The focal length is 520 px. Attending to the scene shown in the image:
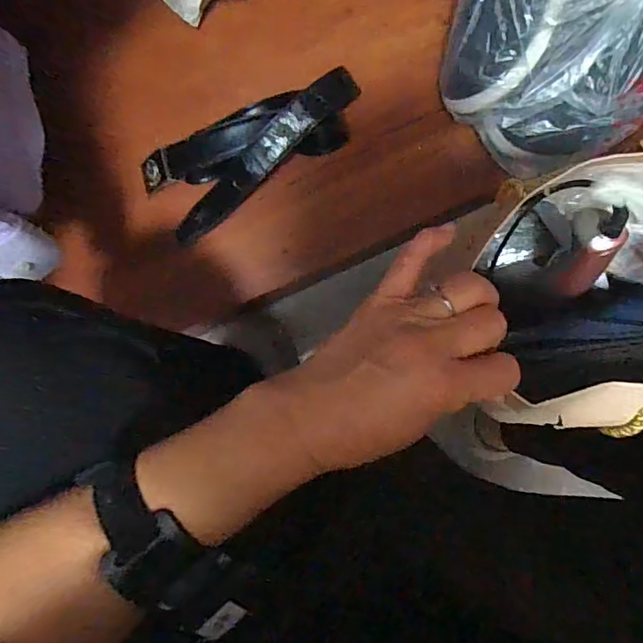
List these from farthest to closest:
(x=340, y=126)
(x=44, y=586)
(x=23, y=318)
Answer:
(x=340, y=126) > (x=23, y=318) > (x=44, y=586)

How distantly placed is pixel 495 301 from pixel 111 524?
0.206 meters

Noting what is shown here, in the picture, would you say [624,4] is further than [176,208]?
No

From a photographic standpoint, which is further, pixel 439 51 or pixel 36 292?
pixel 439 51

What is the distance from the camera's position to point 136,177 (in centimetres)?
57.1

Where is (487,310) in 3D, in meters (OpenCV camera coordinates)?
(0.085, -0.006, 0.261)

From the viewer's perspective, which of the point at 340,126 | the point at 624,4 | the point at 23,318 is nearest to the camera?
the point at 23,318

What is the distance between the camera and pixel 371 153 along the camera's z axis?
0.569 metres

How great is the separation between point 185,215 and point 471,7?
353 mm

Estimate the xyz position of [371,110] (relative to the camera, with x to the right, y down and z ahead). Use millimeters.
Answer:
(56, -233, 553)

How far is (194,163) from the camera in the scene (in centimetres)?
54.0

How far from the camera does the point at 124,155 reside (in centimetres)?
56.4

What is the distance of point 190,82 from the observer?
22.73 inches

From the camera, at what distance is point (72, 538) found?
0.242 meters

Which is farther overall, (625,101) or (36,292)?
(625,101)

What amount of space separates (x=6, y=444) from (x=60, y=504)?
14.6 cm

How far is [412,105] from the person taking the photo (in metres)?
0.563

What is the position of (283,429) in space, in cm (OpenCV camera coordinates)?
(-1.7, 4.9, 25.1)

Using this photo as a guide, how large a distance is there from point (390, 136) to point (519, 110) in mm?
148

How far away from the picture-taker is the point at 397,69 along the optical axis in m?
0.559

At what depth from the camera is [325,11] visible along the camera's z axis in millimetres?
567

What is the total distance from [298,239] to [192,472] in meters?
0.349

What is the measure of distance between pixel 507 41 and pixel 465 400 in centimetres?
36.5
